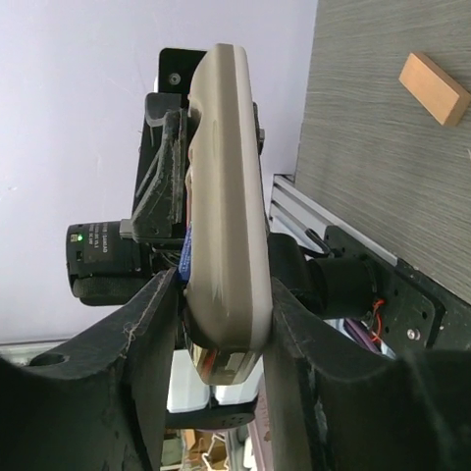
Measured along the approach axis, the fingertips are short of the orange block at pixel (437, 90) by 0.22 m.
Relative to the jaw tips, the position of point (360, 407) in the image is lower.
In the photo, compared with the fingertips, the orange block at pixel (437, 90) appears higher.
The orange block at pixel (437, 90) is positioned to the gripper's right.
